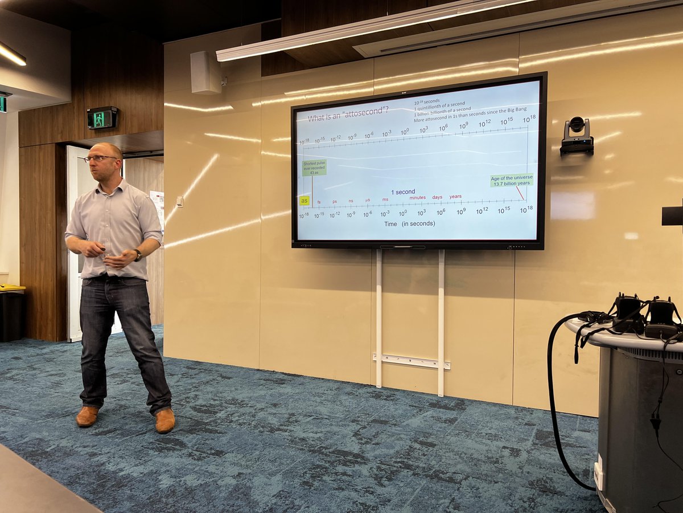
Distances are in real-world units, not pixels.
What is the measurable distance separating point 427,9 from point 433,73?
650 millimetres

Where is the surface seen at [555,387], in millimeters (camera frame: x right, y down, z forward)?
(1378, 846, 3070)

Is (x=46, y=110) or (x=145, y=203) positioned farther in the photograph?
(x=46, y=110)

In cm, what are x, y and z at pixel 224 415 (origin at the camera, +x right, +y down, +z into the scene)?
(-72, 97, 292)

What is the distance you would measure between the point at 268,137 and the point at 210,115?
705 mm

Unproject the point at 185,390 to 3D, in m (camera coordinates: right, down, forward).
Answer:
(-1.13, 0.97, 3.44)

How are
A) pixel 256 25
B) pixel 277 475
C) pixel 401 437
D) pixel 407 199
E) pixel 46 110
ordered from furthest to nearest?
pixel 46 110
pixel 256 25
pixel 407 199
pixel 401 437
pixel 277 475

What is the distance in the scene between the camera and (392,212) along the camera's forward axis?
3.31m

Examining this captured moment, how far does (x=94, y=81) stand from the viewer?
489 cm

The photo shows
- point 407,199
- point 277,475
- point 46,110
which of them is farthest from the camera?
point 46,110

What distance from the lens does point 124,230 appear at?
9.02ft

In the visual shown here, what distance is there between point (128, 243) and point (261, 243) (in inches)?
54.7

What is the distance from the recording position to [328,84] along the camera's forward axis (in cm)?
372

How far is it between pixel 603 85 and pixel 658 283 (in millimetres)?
1232

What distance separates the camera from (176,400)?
321cm

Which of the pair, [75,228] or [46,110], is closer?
[75,228]

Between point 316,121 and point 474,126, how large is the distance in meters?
1.16

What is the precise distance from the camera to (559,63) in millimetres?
2992

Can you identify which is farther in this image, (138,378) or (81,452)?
(138,378)

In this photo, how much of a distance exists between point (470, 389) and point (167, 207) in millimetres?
3140

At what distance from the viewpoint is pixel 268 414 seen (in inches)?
116

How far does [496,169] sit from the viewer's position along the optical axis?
118 inches

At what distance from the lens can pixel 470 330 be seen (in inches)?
129
